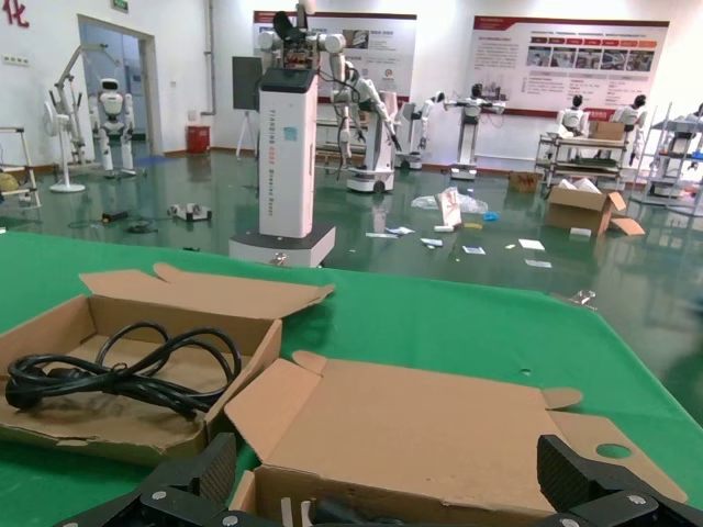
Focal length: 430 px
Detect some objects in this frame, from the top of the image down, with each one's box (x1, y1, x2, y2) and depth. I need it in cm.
1. white humanoid robot: [230, 3, 350, 267], 267.9 cm
2. red and white poster: [253, 11, 416, 101], 630.3 cm
3. red and white poster: [469, 16, 669, 120], 617.4 cm
4. white wheeled robot: [330, 51, 401, 193], 493.7 cm
5. white humanoid robot: [89, 79, 135, 175], 533.8 cm
6. white humanoid robot: [444, 83, 505, 180], 660.1 cm
7. white humanoid robot: [397, 91, 446, 170], 666.0 cm
8. white humanoid robot: [547, 94, 589, 159], 589.8 cm
9. white humanoid robot: [611, 94, 647, 166], 551.7 cm
10. white standing fan: [43, 101, 86, 193], 488.2 cm
11. red box: [187, 125, 210, 154], 668.5 cm
12. open brown cardboard box: [546, 187, 645, 236], 438.0 cm
13. white plastic bag: [411, 194, 489, 214], 503.8 cm
14. open brown cardboard box: [0, 264, 333, 464], 53.1 cm
15. coiled black power cable: [5, 322, 242, 419], 37.6 cm
16. open brown cardboard box: [225, 351, 687, 526], 34.3 cm

